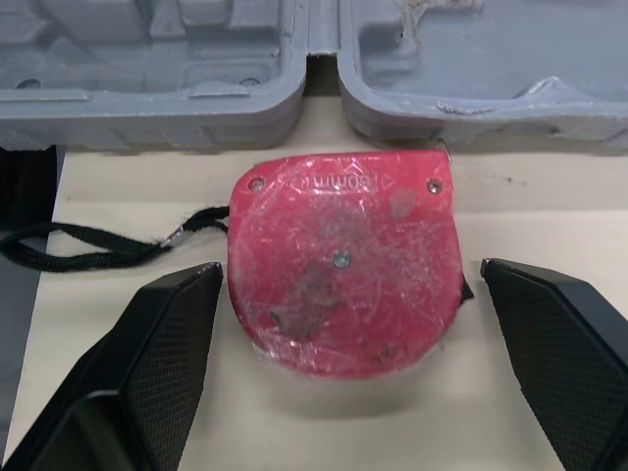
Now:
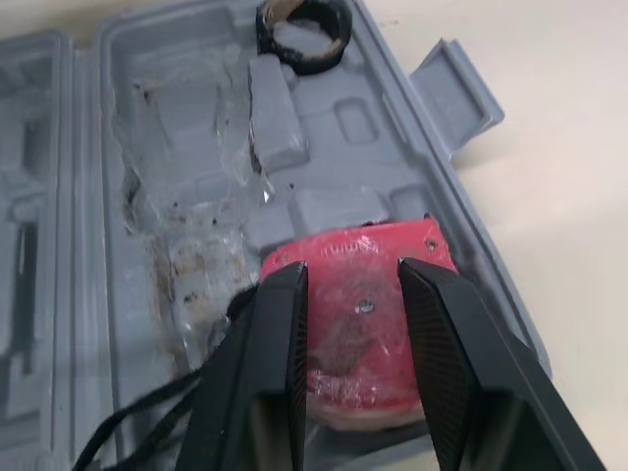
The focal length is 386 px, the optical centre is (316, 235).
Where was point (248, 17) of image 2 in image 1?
out of view
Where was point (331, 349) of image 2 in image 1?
moved
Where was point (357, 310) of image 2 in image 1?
moved
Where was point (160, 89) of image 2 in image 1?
out of view
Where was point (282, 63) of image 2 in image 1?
out of view
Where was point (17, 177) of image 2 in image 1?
out of view
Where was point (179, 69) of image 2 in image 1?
out of view
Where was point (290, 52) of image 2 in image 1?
out of view
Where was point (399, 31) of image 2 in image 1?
out of view
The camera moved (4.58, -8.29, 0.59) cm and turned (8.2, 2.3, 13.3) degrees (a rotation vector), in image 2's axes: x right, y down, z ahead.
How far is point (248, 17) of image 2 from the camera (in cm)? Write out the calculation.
Same point in image 1: out of view, so can't triangulate
Depth ≈ 17.9 cm
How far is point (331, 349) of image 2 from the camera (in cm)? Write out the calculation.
Same point in image 1: it moved, so can't triangulate
Depth ≈ 9.4 cm
